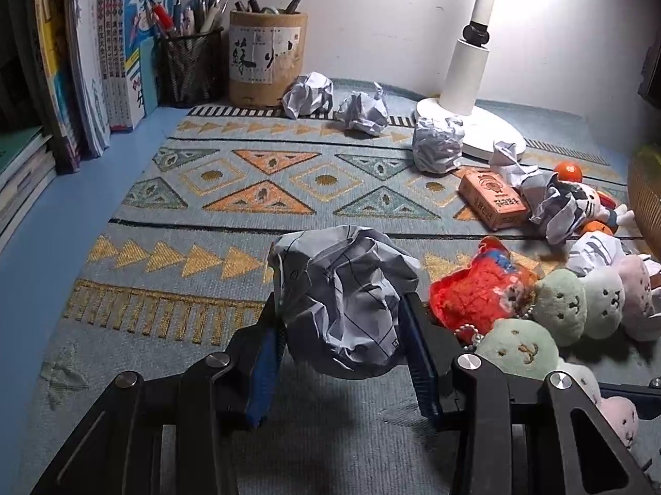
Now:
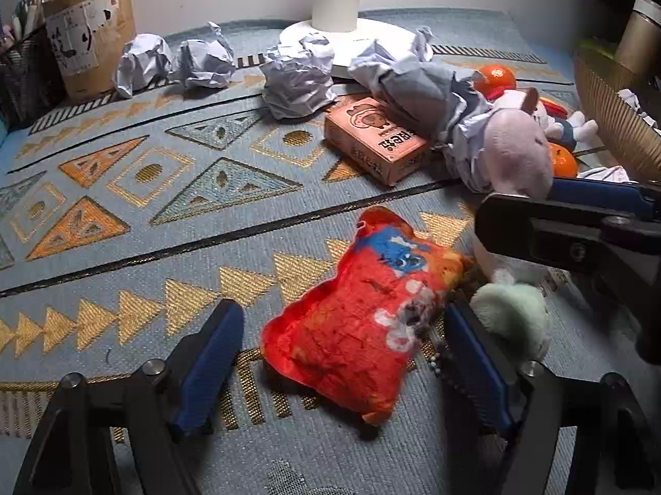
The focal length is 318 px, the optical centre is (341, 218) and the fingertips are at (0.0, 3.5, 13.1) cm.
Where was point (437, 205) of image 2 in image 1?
[520, 249]
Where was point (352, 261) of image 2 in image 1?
[479, 261]
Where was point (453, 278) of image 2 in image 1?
[532, 282]
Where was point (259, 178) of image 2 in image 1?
[412, 206]
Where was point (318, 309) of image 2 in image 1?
[459, 283]
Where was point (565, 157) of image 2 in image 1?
[608, 234]
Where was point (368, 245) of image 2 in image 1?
[488, 255]
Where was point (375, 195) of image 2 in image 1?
[485, 233]
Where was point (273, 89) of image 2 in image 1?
[424, 149]
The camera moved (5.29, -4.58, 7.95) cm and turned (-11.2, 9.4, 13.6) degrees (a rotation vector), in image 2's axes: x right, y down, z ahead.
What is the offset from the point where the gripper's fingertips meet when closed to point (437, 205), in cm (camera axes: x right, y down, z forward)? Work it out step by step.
Match in image 1: (520, 249)
Lens distortion: large, but it mostly cancels out here
Corrected for the turn = (520, 249) rotated by (11.2, -9.4, -13.6) degrees = (454, 153)
Disparity in y = 153 - 205 = -52 px
Pixels from centre = 153 - 218 = -65 px
Depth = (focal length · move down - pixels from centre · move ahead) / disparity = (318 · (-4.58) - (-65) · 7.95) / (-52) = (-1456.44 - (-516.75)) / (-52) = -939.69 / (-52) = 18.1 cm
Right of the camera = (x - centre x) · depth / focal length = (437 - 341) · 18.1 / 318 = 5.5 cm
Down from the camera = (y - centre y) · depth / focal length = (205 - 218) · 18.1 / 318 = -0.7 cm
From the fingertips = (right, down, depth) - fingertips = (5.5, -0.7, 18.1) - (0.0, 3.5, 13.1) = (5.5, -4.2, 5.0) cm
If I closed now, would that point be between the fingertips? no
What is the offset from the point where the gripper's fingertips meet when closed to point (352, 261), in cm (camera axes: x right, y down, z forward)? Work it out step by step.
Match in image 1: (479, 261)
Lens distortion: small
Corrected for the turn = (479, 261) rotated by (11.2, -9.4, -13.6) degrees = (420, 172)
Disparity in y = 172 - 261 = -89 px
Pixels from centre = 172 - 218 = -46 px
Depth = (focal length · move down - pixels from centre · move ahead) / disparity = (318 · (-4.58) - (-46) · 7.95) / (-89) = (-1456.44 - (-365.7)) / (-89) = -1090.74 / (-89) = 12.3 cm
Right of the camera = (x - centre x) · depth / focal length = (352 - 341) · 12.3 / 318 = 0.4 cm
Down from the camera = (y - centre y) · depth / focal length = (261 - 218) · 12.3 / 318 = 1.7 cm
From the fingertips = (right, down, depth) - fingertips = (0.4, 1.7, 12.3) - (0.0, 3.5, 13.1) = (0.4, -1.8, -0.8) cm
If I closed now, would that point be between the fingertips? no
